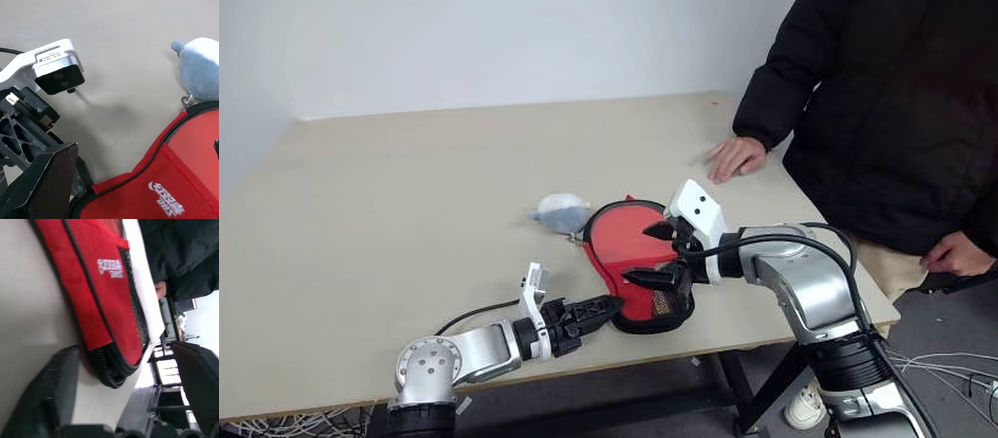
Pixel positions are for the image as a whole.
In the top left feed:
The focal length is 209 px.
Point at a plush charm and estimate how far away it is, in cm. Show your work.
Location: (209, 68)
Endpoints: (201, 37), (218, 100)
Span in the image = √((218 − 201)² + (100 − 37)²) = 65 px
True span ≈ 7.1 cm
Depth = focal length × true span ÷ span in the image = 209 × 7.1 ÷ 65 = 22.8 cm
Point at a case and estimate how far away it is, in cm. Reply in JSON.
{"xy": [188, 195], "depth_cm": 18.4}
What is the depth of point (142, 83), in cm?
27.3
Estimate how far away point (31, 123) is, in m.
0.146
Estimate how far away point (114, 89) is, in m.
0.267
